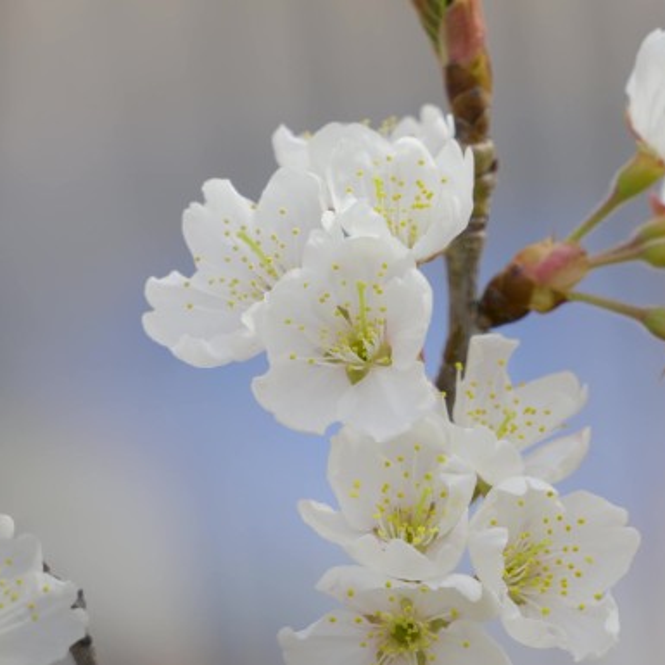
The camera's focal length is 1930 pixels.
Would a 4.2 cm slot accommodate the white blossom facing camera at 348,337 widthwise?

Yep

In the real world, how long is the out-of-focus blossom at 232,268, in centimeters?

2.7 cm

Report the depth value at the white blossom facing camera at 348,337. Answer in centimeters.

22.8 cm

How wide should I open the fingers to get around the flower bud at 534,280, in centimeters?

0.8 cm

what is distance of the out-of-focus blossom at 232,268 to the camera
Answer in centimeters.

23.8 cm

